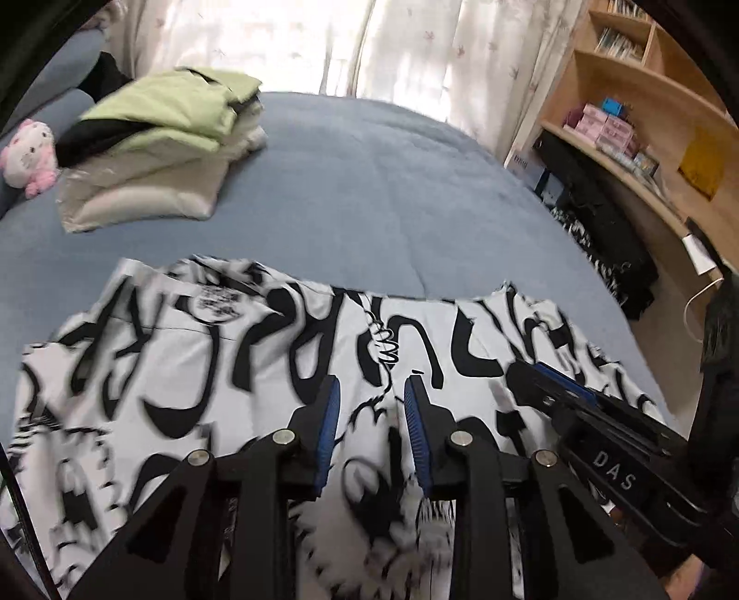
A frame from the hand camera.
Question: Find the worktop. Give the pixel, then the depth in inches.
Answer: Not visible

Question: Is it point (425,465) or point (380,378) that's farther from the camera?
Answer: Point (380,378)

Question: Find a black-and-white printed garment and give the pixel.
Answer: (194,369)

